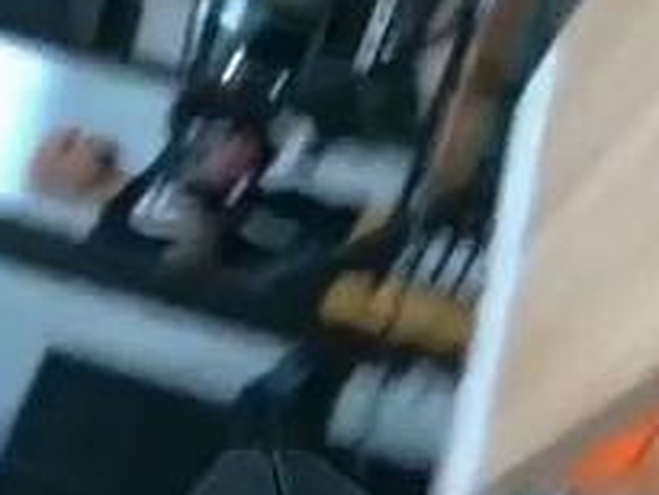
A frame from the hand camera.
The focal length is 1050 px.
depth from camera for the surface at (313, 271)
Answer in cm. I'd estimate 78.0 cm.
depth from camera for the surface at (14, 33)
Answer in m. It's roughly 2.680 m from the lens.
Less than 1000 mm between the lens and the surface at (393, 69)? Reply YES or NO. YES
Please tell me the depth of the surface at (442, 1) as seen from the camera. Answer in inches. About 22.3 in from the camera.
